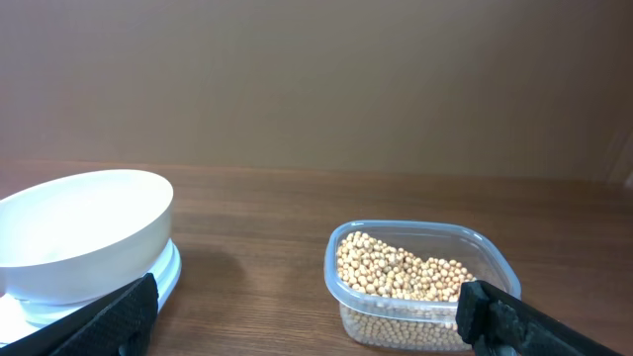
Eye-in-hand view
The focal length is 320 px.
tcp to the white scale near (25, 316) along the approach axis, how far Roughly 12.6 cm ahead of the tips.
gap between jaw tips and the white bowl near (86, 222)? It measures 37.2 cm.
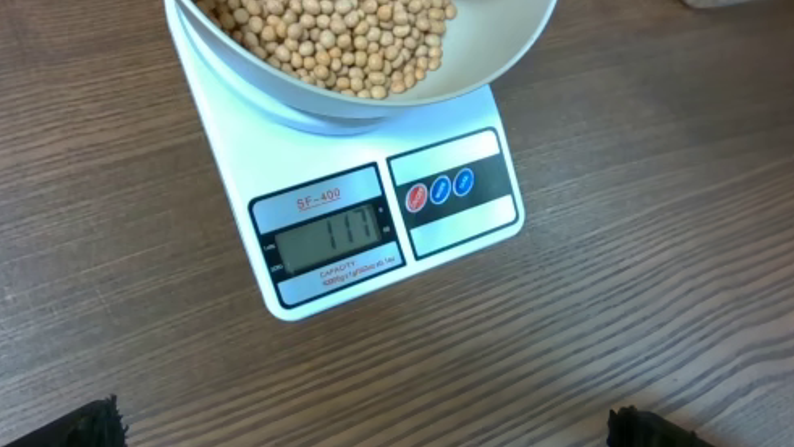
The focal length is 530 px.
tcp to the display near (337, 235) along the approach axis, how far Roughly 16.6 cm ahead of the tips.
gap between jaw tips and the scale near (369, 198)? It measures 17.9 cm.
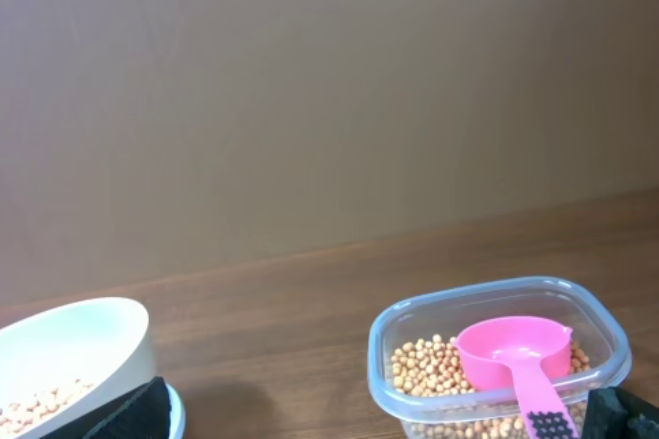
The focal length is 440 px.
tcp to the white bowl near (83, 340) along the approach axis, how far Roughly 23.3 cm ahead of the tips.
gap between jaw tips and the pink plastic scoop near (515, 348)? It measures 24.7 cm.
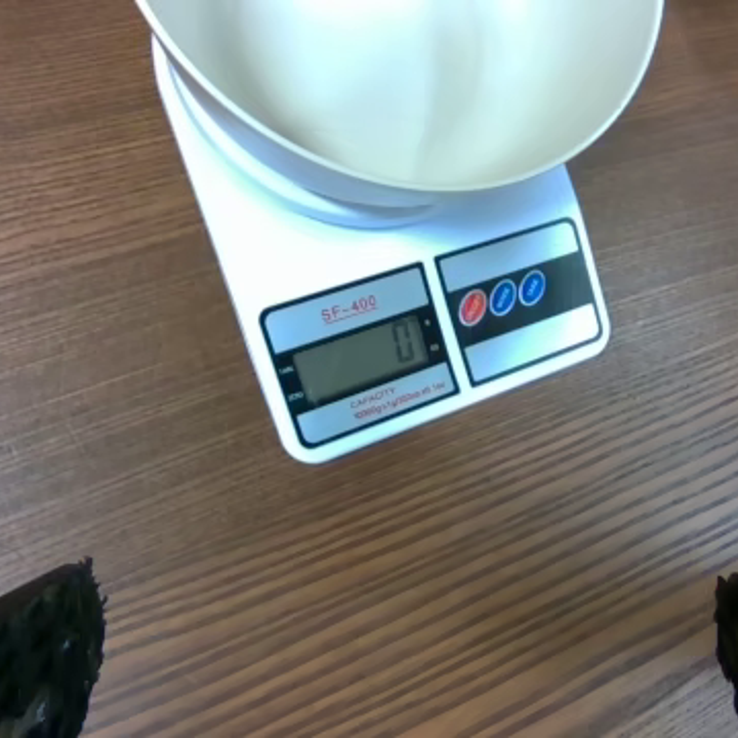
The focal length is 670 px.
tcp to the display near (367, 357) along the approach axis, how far Roughly 16.3 cm ahead of the tips.
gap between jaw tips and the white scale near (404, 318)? It measures 17.7 cm.
